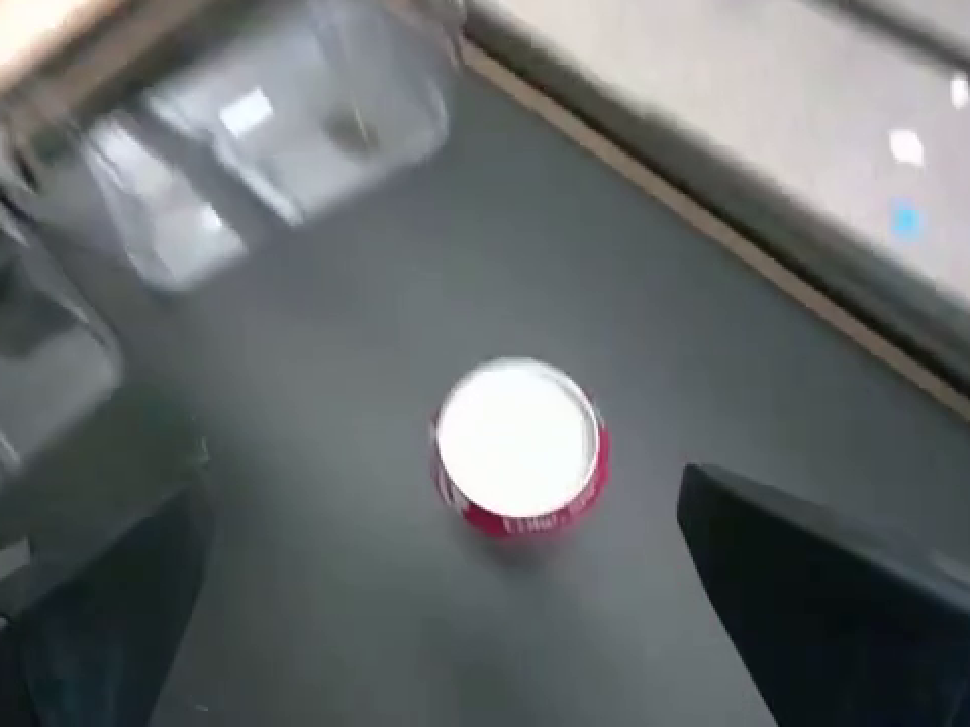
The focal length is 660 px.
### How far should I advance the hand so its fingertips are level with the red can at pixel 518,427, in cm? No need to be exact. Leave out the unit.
11

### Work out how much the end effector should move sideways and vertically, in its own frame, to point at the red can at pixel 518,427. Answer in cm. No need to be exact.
right 3, down 4

